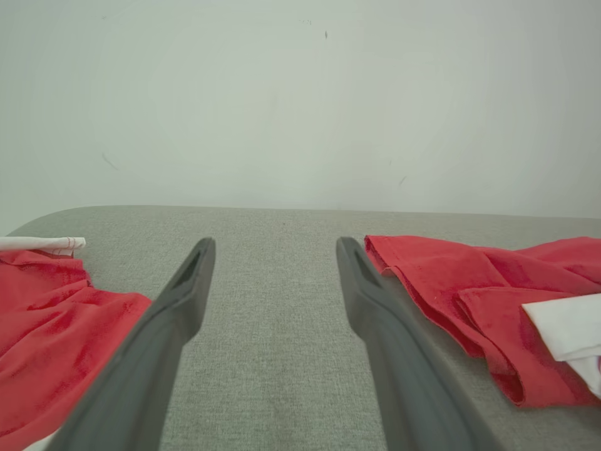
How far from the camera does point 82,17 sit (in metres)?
0.434

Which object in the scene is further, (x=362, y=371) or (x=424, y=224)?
(x=424, y=224)

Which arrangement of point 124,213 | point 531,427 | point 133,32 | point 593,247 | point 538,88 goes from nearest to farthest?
point 531,427
point 593,247
point 124,213
point 133,32
point 538,88

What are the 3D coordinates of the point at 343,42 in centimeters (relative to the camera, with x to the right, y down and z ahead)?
(6.9, -29.9, 49.5)

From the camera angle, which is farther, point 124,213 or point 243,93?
point 243,93

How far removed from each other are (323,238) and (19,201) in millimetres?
626

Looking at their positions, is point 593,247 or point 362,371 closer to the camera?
point 362,371

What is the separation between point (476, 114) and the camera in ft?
1.873

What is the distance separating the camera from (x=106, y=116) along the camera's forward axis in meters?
0.503

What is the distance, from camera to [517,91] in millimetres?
560

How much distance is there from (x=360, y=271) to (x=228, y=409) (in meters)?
0.146

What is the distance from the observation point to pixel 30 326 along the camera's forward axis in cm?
17.4

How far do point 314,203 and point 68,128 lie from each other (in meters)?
0.479

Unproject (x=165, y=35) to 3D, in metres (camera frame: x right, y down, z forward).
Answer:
(-0.217, -0.308, 0.460)

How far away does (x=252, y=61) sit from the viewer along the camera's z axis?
49.2 cm

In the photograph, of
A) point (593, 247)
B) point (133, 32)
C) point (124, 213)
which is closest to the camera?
point (593, 247)

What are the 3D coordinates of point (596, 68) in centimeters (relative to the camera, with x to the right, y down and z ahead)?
(52.7, -27.9, 55.6)

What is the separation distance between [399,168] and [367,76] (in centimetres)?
18.0

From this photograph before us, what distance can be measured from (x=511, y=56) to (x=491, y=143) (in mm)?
148

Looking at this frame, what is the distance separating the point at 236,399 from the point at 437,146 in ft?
1.838

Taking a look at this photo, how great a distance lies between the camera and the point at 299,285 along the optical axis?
279 millimetres

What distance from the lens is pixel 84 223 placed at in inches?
14.61

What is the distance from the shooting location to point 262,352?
0.215m
